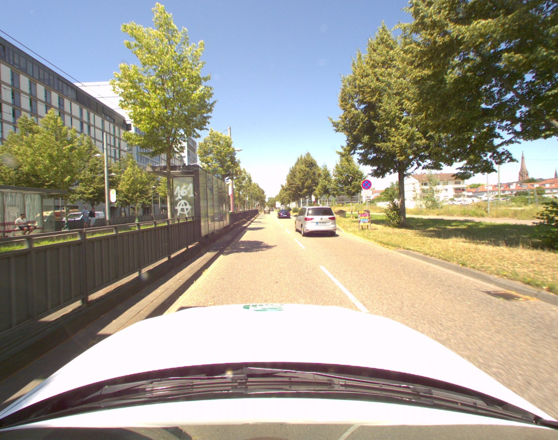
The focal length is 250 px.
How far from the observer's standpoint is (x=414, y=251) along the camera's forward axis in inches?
324

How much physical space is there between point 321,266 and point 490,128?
9.07 meters

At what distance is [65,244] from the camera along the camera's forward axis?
2.75 m

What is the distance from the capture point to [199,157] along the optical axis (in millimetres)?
17169

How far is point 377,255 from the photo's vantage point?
27.5ft

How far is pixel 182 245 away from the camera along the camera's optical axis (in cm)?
700

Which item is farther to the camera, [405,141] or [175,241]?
[405,141]

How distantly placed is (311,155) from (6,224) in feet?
140

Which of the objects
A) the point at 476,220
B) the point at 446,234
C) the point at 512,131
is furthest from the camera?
the point at 476,220

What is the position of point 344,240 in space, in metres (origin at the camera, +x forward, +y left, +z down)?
(12.49, -3.07, 0.94)

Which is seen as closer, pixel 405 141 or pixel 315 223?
pixel 315 223

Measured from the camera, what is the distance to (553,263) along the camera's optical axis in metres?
6.28

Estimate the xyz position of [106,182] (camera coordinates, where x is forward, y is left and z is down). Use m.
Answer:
(35.30, 25.45, -5.49)

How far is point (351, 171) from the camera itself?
1065 inches

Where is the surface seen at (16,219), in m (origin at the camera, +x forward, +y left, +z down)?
(14.03, 15.68, -0.04)

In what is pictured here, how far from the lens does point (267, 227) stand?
834 inches

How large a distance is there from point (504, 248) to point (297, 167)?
136 feet

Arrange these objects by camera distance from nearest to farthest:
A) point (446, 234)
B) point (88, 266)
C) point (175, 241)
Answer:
point (88, 266) → point (175, 241) → point (446, 234)

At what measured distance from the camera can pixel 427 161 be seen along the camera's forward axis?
48.2 ft

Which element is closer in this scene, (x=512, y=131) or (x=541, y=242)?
(x=541, y=242)

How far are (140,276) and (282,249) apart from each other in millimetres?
5854

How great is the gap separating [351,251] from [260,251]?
10.6ft

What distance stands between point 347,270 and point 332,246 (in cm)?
402
